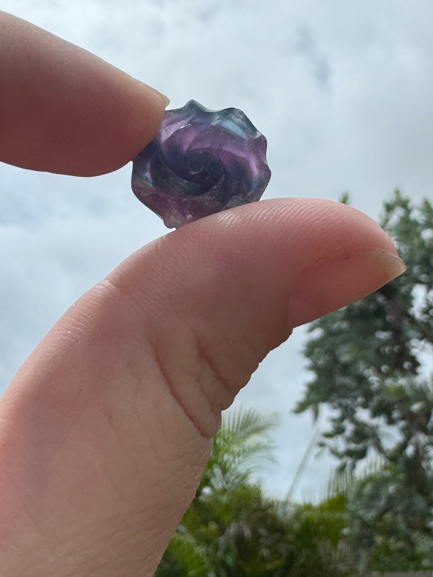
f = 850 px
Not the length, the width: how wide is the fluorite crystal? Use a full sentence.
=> The fluorite crystal is approximately 1.8 cm in width.
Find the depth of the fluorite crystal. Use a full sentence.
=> The range from the camera to the fluorite crystal is 10.7 cm.
